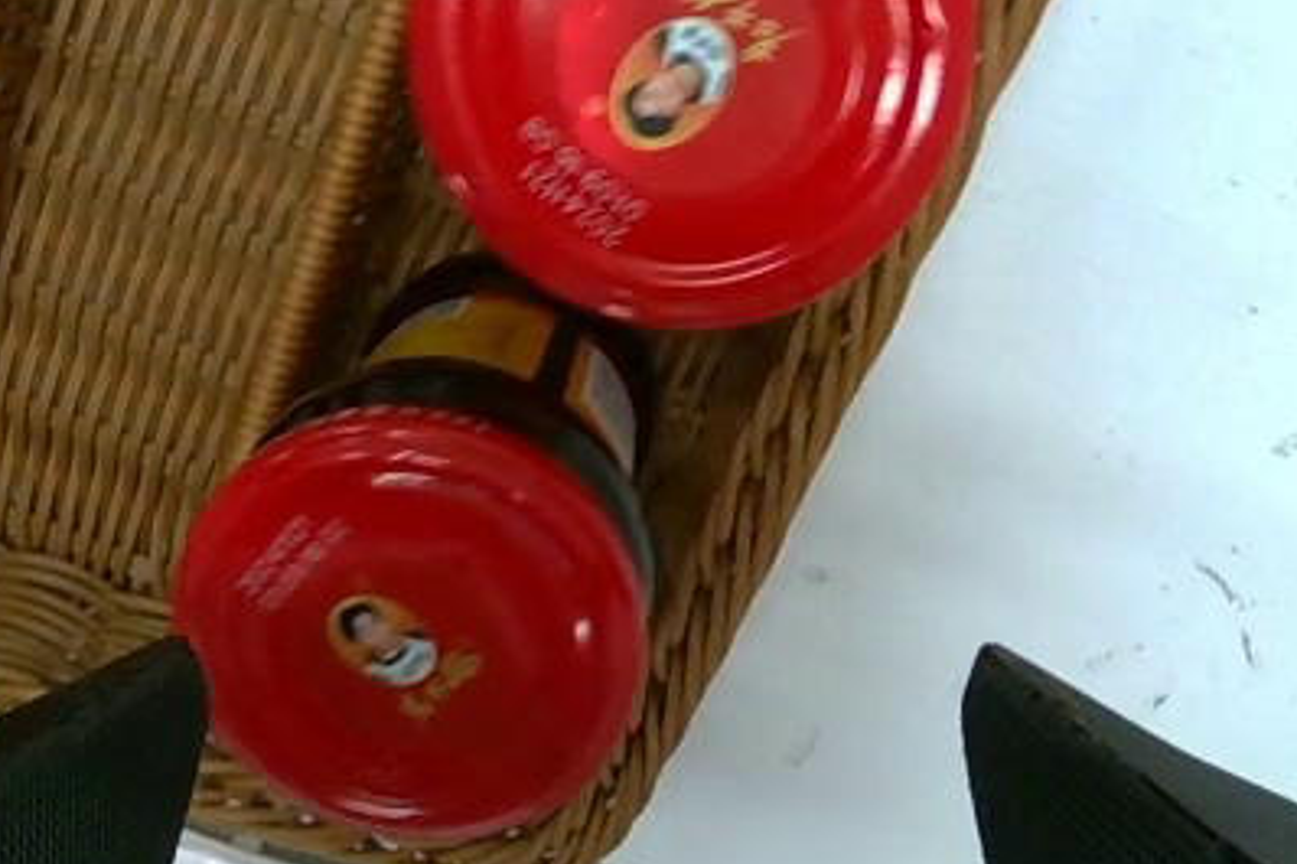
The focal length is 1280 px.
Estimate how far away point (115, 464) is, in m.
0.314
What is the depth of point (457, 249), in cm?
28.9
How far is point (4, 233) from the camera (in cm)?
29.2
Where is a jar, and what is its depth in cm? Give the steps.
Position in the image: (692, 21)
Edges: (412, 29), (976, 29)
Size in pixels = 976 - 412 = 564 px
Real size ~ 6.4 cm
Depth = focal length * real size / size in pixels = 1280 * 6.4 / 564 = 14.5 cm
